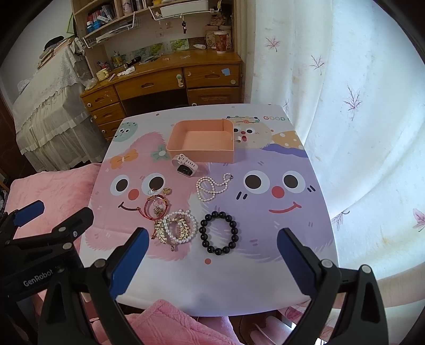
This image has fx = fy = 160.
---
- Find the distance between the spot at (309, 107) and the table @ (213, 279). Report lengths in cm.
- Straight line: 52.4 cm.
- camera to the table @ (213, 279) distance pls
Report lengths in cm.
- It's roughly 28.2 cm from the lens.
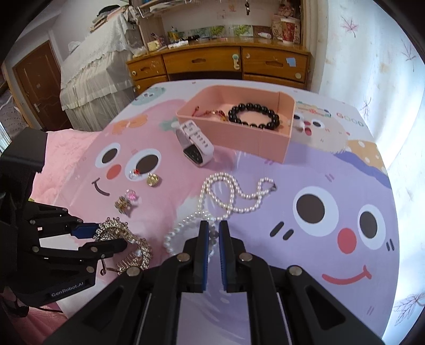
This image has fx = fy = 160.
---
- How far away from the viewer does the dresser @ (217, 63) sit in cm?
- Estimated at 71.5 cm.
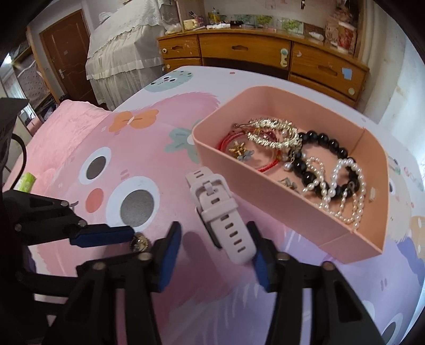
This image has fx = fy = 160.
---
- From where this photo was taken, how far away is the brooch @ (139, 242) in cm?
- I'd say 12.8 cm.
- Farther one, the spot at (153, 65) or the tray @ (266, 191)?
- Farther: the spot at (153, 65)
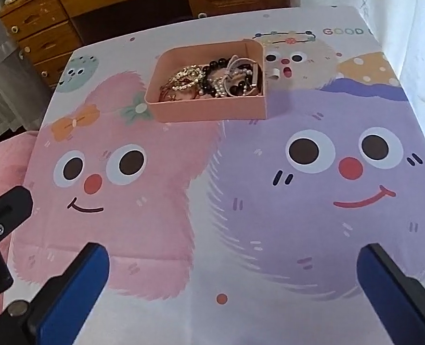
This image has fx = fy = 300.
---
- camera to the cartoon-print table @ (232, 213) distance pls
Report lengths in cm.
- Around 35.9 cm.
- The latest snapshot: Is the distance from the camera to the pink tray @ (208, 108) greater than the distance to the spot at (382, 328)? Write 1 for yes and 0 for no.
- 1
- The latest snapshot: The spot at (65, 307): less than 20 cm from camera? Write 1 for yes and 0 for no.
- 1
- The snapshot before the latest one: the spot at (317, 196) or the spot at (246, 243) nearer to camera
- The spot at (246, 243), by the look of it.
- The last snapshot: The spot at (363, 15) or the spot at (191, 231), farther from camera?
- That would be the spot at (363, 15).
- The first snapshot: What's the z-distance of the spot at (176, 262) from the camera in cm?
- Depth: 30.3 cm.
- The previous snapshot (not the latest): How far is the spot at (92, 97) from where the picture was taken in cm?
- About 201.4 cm from the camera.
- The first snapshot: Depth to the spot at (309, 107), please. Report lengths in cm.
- Roughly 39.4 cm from the viewpoint.
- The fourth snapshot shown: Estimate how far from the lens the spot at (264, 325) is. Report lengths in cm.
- The spot at (264, 325) sits about 28.9 cm away.
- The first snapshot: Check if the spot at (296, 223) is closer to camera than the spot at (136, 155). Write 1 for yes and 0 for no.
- 1
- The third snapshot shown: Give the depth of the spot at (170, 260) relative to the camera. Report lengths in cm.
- 8.8 cm, roughly.
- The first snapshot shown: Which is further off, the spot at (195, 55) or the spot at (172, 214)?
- The spot at (195, 55) is more distant.
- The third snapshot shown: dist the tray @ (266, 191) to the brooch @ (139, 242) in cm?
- Around 11.4 cm, point to point.
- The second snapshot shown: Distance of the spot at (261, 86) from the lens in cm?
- Roughly 36.4 cm from the viewpoint.
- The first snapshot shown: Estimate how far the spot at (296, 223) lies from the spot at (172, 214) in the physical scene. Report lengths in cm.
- That's roughly 28.4 cm.
